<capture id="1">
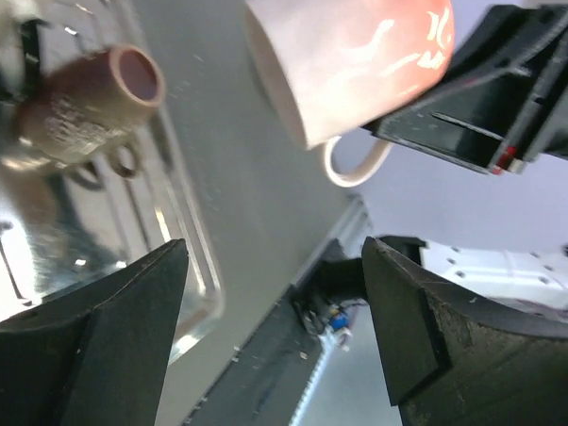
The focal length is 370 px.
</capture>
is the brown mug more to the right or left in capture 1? left
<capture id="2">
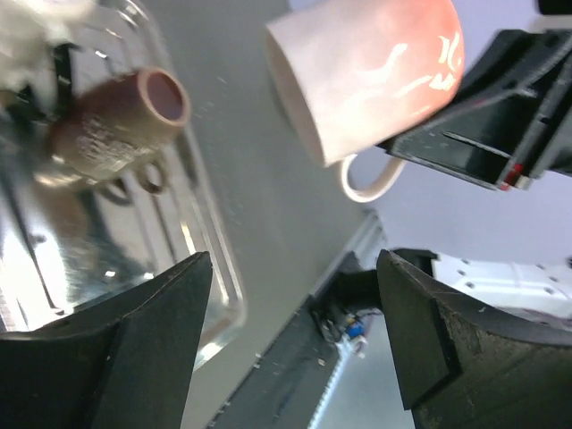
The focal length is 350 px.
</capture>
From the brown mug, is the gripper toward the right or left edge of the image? right
